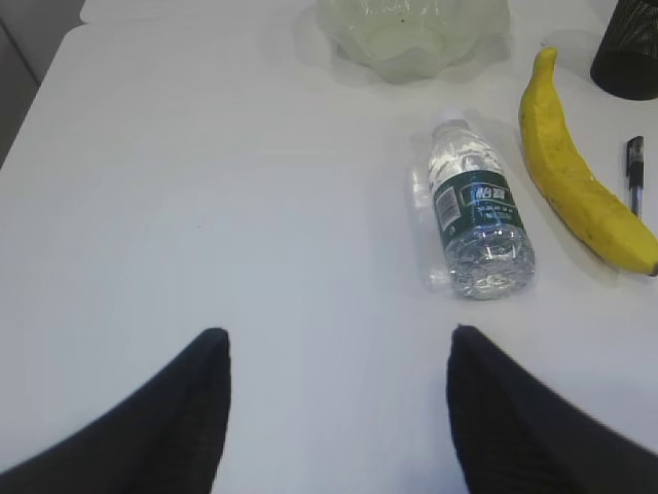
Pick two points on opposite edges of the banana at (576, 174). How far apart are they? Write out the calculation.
Actual span ≈ 17.4 cm
Edges: (529, 85), (627, 269)
Apparent span = √((627 − 529)² + (269 − 85)²) = 208 px
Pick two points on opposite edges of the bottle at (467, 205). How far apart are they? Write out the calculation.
Actual span ≈ 5.5 cm
Edges: (436, 214), (511, 195)
Apparent span = √((511 − 436)² + (214 − 195)²) = 77 px
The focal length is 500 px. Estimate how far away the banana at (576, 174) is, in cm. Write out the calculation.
Depth = focal length × actual span ÷ apparent span = 500 × 17.4 ÷ 208 = 41.8 cm
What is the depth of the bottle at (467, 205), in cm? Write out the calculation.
Depth = focal length × actual span ÷ apparent span = 500 × 5.5 ÷ 77 = 35.7 cm
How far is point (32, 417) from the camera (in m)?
0.342
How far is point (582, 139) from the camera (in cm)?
48.8
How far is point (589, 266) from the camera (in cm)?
39.8
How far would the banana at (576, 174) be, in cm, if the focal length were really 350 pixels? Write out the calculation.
Depth = focal length × actual span ÷ apparent span = 350 × 17.4 ÷ 208 = 29.3 cm
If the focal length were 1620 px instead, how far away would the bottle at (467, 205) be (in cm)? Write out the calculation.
Depth = focal length × actual span ÷ apparent span = 1620 × 5.5 ÷ 77 = 115.7 cm
